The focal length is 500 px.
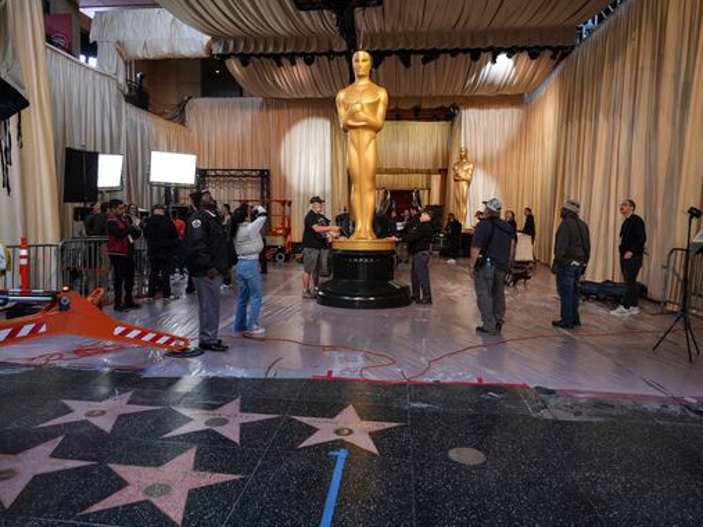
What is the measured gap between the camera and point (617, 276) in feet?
31.8

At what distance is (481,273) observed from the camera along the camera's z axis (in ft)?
19.7

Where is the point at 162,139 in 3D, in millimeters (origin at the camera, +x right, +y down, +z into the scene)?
(-6156, -4054, 16282)

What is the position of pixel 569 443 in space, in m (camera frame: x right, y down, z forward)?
(1.33, 1.09, 3.08)

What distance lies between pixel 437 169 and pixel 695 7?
50.2 ft

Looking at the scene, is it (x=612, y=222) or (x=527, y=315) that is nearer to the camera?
(x=527, y=315)

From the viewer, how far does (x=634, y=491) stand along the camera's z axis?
100 inches

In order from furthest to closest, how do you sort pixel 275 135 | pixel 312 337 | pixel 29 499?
pixel 275 135, pixel 312 337, pixel 29 499

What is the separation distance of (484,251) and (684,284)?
6.63 ft

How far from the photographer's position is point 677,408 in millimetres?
3702

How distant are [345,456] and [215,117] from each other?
17669 mm

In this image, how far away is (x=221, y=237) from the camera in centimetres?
507

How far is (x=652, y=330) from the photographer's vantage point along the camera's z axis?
632 centimetres

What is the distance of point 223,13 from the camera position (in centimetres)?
1121

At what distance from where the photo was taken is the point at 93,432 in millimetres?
3144

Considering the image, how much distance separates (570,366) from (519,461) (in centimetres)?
219

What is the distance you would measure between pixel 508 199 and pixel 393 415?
15453mm

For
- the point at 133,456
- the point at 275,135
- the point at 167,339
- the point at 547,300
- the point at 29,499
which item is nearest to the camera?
the point at 29,499

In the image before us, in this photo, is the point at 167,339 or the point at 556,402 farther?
the point at 167,339

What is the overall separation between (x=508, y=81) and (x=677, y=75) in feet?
25.1

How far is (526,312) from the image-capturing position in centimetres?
738

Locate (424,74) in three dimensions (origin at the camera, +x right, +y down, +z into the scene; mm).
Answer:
(2150, -5546, 14648)
